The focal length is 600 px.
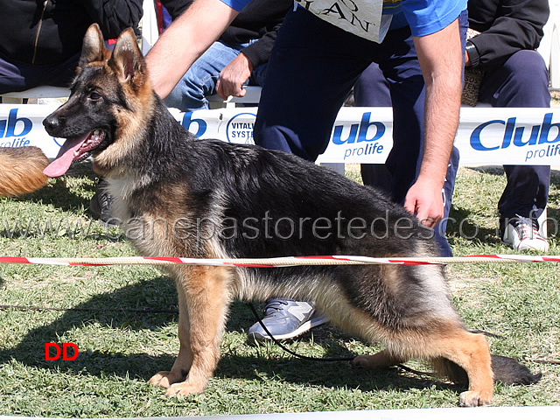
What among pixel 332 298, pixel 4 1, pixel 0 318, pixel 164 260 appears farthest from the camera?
pixel 4 1

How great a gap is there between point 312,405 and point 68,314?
5.70 ft

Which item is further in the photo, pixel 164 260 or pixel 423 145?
pixel 423 145

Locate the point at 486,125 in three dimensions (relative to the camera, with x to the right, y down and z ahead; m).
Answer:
(1.76, -0.72, 5.15)

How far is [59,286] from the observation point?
4.16 m

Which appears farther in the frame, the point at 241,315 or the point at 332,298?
the point at 241,315

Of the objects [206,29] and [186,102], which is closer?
[206,29]

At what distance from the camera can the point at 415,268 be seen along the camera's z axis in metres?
2.77

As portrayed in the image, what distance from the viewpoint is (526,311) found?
383 centimetres

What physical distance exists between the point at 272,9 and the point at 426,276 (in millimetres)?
3778

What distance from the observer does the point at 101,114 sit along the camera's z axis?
110 inches

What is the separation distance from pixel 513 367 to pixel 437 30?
166 cm

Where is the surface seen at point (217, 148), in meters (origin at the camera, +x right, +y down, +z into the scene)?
(-0.32, -0.31, 3.05)

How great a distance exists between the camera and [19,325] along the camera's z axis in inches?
139

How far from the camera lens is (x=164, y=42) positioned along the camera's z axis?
3.20 meters

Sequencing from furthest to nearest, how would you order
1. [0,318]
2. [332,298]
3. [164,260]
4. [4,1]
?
[4,1] → [0,318] → [332,298] → [164,260]

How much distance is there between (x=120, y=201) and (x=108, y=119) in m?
0.40

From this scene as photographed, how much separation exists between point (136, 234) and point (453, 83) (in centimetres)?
167

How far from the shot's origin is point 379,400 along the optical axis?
9.50 feet

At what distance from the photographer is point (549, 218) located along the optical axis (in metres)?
5.64

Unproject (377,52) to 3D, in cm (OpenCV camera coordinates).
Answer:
(55, -89, 340)

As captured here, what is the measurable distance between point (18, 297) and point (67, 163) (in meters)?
1.56

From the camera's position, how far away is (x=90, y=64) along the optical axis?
9.63 feet
